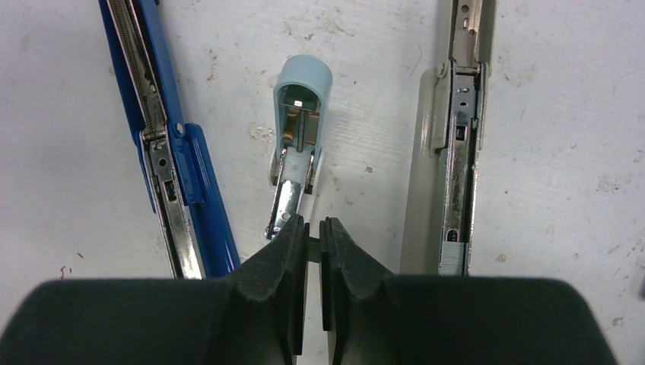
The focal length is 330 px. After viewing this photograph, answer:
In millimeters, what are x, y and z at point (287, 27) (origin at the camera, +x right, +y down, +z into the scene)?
(-20, -92, 195)

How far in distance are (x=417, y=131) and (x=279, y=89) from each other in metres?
0.096

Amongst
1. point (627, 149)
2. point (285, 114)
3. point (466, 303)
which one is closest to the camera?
point (466, 303)

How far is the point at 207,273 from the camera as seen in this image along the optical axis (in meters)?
0.176

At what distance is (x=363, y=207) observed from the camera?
197 millimetres

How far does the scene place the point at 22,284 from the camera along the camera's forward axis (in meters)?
0.207

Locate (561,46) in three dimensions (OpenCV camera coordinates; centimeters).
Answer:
(14.1, -7.9, 19.0)

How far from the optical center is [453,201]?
0.552 ft

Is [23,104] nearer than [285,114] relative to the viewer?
No

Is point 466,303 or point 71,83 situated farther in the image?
point 71,83

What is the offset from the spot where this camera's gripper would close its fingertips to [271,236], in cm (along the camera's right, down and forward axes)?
(-2.4, 1.2, 3.7)

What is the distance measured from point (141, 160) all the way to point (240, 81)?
0.236ft

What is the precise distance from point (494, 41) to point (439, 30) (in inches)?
1.37

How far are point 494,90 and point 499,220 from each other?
0.251 feet

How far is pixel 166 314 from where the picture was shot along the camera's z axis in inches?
1.23

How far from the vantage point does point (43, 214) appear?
20.5cm

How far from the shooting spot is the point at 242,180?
0.653ft

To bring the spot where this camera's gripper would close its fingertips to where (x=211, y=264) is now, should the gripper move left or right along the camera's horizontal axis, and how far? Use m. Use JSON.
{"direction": "left", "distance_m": 0.057}

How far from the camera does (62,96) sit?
0.662 ft

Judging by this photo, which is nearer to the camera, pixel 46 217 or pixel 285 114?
pixel 285 114

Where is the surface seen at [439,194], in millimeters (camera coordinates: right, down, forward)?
(63, 7, 175)

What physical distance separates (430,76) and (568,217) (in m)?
0.116

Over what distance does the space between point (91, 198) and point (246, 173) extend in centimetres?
9.9

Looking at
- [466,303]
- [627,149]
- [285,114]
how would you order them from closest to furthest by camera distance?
[466,303] → [285,114] → [627,149]

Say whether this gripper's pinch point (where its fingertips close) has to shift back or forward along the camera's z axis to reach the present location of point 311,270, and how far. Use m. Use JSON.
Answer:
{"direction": "forward", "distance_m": 0.048}

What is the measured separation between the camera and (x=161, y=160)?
0.174 metres

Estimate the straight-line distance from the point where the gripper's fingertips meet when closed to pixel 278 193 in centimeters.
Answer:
3.7
